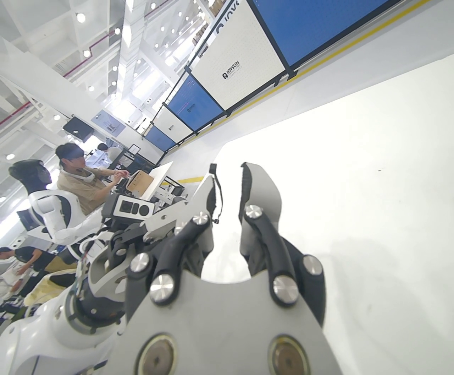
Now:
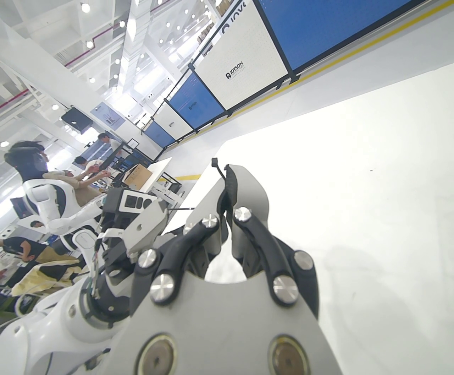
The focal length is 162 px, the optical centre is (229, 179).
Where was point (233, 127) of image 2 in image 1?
[232, 127]
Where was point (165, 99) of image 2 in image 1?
[164, 103]
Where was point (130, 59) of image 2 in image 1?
[127, 65]
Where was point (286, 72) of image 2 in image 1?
[283, 68]
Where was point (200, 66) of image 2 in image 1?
[196, 68]
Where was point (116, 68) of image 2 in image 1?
[114, 75]
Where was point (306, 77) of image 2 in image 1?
[304, 72]
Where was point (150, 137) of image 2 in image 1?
[151, 142]
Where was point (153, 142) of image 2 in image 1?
[154, 147]
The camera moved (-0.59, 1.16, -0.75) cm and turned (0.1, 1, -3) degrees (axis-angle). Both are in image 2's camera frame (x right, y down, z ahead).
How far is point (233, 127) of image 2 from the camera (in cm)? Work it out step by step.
Same point in image 1: (232, 127)
Lens distortion: small
Without the rotation = (232, 127) rotated by (-0.1, -1, 3) degrees = (232, 127)
Shift in x = 232 − 233 = -1 px, too small to triangulate
Depth by eye ≈ 254.2 cm
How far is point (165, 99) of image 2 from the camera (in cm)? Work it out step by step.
Same point in image 1: (164, 103)
Lens distortion: small
Without the rotation = (164, 103) rotated by (-0.1, -1, 3) degrees = (165, 99)
Shift in x = 165 − 165 = 0 px, too small to triangulate
Depth by eye ≈ 340.0 cm
